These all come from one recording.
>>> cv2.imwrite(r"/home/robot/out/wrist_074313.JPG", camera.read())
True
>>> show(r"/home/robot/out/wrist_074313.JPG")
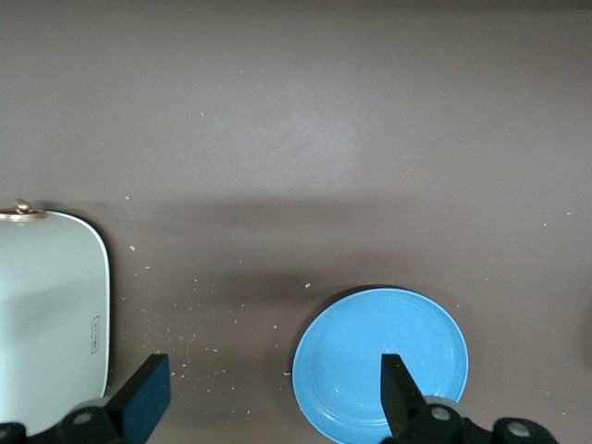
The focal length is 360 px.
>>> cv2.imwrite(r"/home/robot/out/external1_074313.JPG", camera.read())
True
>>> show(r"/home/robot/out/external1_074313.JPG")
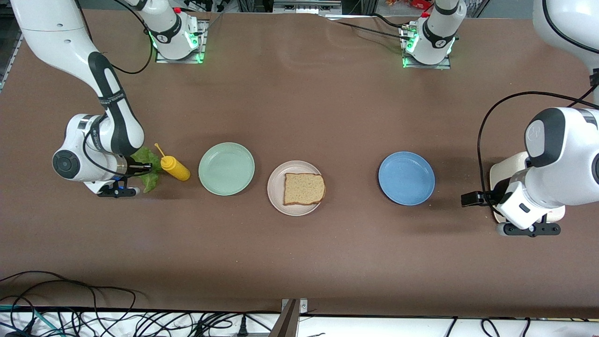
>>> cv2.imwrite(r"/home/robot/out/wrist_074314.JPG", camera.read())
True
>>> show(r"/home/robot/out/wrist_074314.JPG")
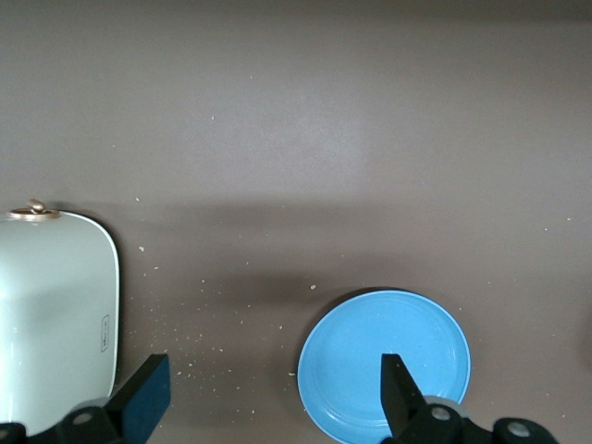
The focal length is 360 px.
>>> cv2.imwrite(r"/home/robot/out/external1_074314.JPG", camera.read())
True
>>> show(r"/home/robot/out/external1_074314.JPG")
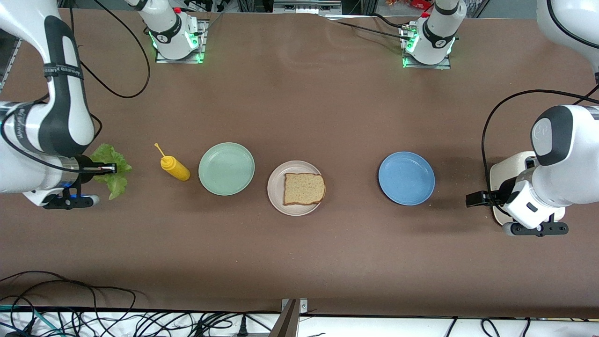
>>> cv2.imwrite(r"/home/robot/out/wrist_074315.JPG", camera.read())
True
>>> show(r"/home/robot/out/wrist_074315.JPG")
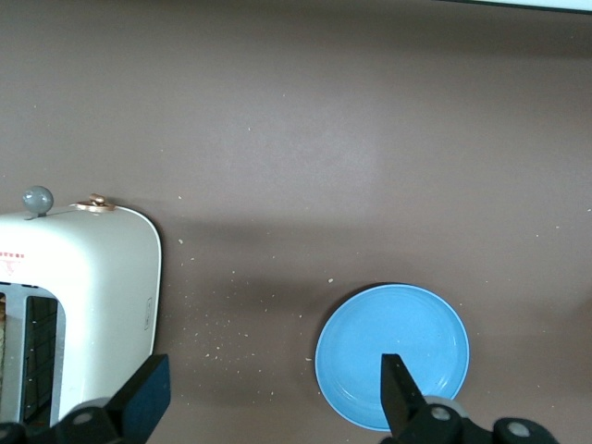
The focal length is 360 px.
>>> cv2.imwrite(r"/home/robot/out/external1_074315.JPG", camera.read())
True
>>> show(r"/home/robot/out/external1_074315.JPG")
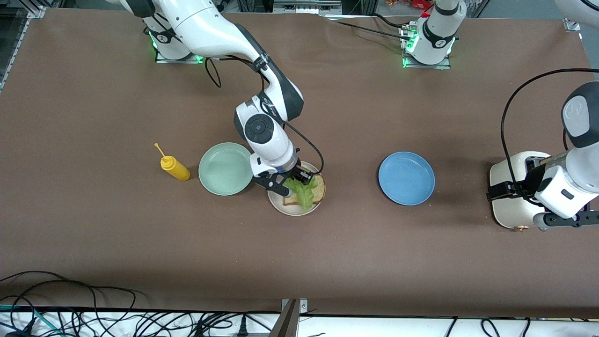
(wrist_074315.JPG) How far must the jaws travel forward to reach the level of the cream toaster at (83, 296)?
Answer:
about 12.8 centimetres
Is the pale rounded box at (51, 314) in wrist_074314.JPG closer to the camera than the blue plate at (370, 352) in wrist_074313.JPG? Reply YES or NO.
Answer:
YES
